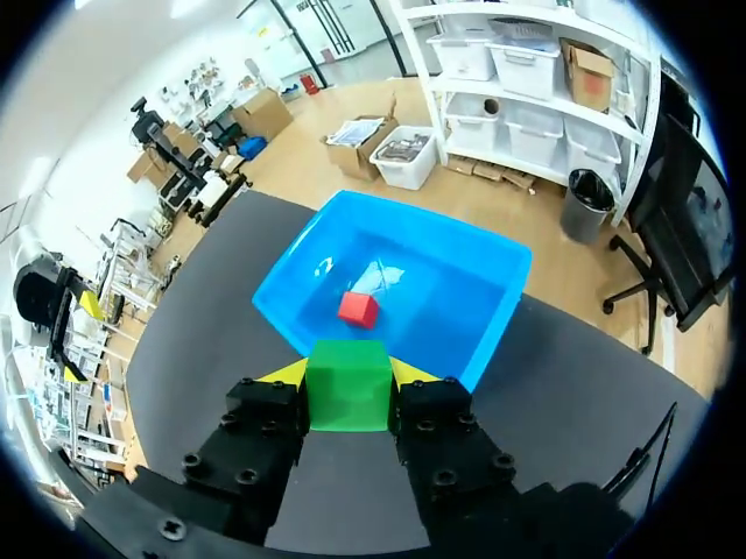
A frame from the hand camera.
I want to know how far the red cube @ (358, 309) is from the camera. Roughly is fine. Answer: approximately 24 cm
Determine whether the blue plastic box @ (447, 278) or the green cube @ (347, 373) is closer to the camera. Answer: the green cube
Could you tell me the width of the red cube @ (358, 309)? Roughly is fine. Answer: approximately 4 cm
